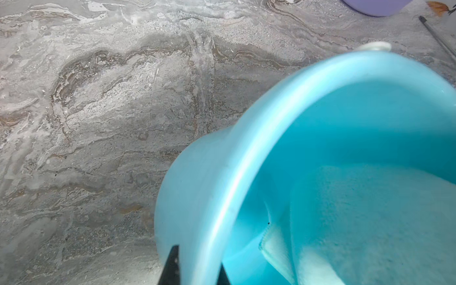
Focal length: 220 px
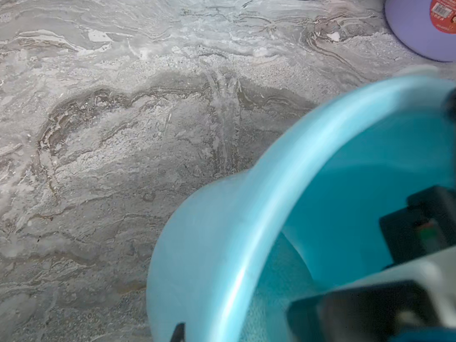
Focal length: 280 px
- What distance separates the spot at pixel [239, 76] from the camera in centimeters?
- 35.4 cm, roughly.
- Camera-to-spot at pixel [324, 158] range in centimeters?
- The camera is 7.9 cm from the spot at pixel [324, 158].
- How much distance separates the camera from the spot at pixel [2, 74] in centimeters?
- Maybe 29.7 cm.
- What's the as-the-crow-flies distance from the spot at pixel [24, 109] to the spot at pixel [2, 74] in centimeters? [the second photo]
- The distance is about 5.0 cm.
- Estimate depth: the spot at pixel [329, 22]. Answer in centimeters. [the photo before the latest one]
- 39.5 cm from the camera.
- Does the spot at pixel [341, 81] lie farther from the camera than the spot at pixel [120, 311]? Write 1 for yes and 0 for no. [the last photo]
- 1
